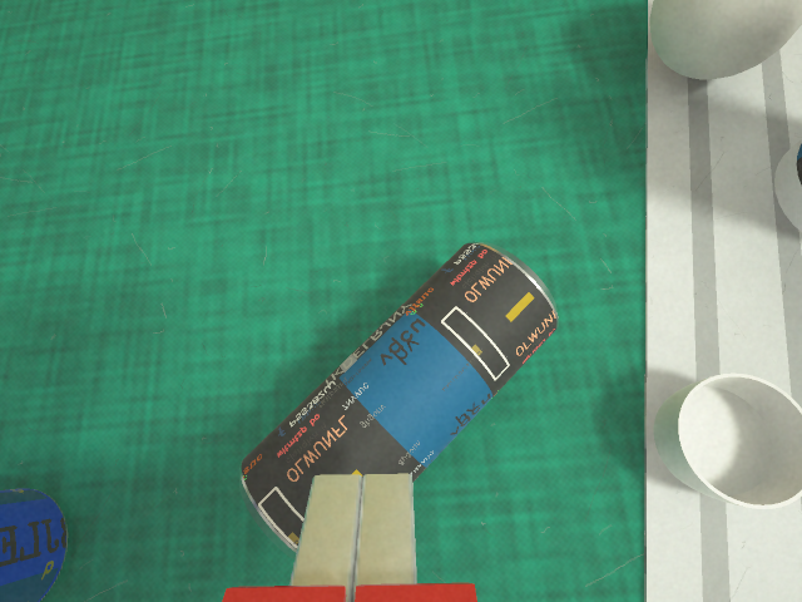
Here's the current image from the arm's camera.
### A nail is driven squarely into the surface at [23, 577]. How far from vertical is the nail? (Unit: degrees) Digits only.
90

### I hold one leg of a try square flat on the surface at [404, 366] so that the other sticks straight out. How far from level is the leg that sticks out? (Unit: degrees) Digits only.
83

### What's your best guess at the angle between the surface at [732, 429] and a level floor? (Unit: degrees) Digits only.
0

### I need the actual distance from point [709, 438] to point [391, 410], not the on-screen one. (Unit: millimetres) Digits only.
136

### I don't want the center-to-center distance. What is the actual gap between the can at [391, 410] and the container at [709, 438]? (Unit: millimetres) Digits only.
53

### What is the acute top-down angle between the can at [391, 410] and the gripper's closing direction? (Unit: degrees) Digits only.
44

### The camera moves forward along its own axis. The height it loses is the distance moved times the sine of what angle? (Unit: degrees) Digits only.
71

